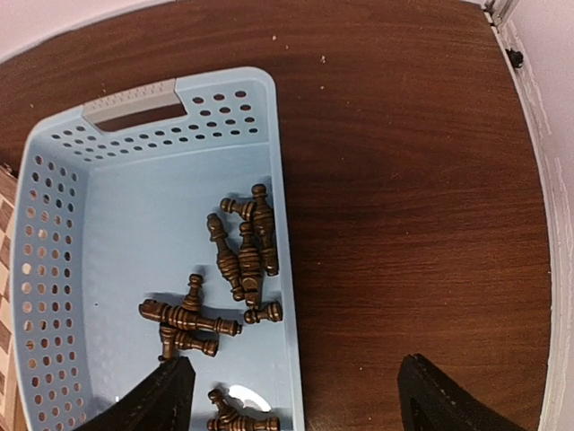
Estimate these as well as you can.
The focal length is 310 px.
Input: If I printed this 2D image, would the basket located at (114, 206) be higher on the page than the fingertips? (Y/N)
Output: Y
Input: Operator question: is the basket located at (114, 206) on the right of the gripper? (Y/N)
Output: N
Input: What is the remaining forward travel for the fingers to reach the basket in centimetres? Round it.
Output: 16
